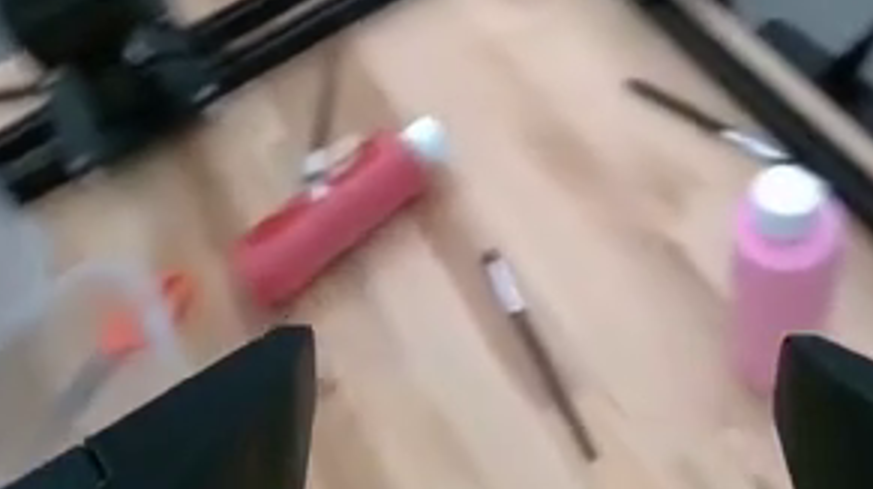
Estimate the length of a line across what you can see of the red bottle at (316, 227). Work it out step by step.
Physical span ≈ 17.2 cm
Edge pixels: (243, 287), (442, 127)
Apparent span = √((442 − 243)² + (287 − 127)²) = 255 px
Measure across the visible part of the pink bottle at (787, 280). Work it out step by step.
Physical span ≈ 4.5 cm
Edge pixels: (732, 277), (834, 284)
Apparent span = √((834 − 732)² + (284 − 277)²) = 102 px
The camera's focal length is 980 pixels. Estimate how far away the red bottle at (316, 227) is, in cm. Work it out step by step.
Depth = focal length × physical span ÷ apparent span = 980 × 17.2 ÷ 255 = 66.1 cm
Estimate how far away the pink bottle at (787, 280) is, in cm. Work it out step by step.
Depth = focal length × physical span ÷ apparent span = 980 × 4.5 ÷ 102 = 43.2 cm
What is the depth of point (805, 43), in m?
1.130
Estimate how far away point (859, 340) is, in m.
0.543
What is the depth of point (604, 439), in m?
0.546
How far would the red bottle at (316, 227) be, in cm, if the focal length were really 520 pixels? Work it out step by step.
Depth = focal length × physical span ÷ apparent span = 520 × 17.2 ÷ 255 = 35.1 cm
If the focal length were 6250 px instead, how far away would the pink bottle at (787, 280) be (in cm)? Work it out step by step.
Depth = focal length × physical span ÷ apparent span = 6250 × 4.5 ÷ 102 = 275.7 cm
